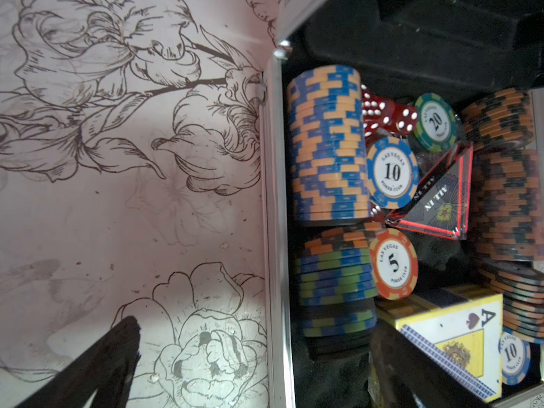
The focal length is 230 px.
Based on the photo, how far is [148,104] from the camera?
0.126m

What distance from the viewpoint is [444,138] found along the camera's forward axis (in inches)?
6.44

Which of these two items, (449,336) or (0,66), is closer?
(0,66)

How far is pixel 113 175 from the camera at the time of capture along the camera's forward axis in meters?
0.118

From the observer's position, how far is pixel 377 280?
135 millimetres

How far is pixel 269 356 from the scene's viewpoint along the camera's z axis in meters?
0.141

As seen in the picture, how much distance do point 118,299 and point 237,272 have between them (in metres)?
0.063

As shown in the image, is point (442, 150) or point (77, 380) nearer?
point (77, 380)

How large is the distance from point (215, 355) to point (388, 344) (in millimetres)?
91

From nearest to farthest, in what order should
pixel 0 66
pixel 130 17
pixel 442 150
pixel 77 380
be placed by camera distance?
pixel 77 380
pixel 0 66
pixel 130 17
pixel 442 150

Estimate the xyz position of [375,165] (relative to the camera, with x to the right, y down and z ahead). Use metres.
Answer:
(0.059, -0.021, 0.138)

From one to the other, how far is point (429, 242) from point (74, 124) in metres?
0.225

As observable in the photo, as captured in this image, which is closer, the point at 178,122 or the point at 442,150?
the point at 178,122

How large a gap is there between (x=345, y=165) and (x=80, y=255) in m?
0.139

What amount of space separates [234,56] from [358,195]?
4.37 inches

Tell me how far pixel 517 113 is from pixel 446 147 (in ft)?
0.158

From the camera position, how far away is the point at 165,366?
0.121 meters

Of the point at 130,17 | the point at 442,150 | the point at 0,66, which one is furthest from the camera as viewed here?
the point at 442,150

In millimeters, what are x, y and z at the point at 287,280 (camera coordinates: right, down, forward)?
(7, 37, 121)

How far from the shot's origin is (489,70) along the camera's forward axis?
0.170 metres

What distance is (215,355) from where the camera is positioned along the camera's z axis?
0.131 m

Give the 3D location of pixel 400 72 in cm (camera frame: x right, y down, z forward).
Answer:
(7.5, -7.3, 14.2)

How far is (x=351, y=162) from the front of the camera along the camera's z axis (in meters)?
0.120
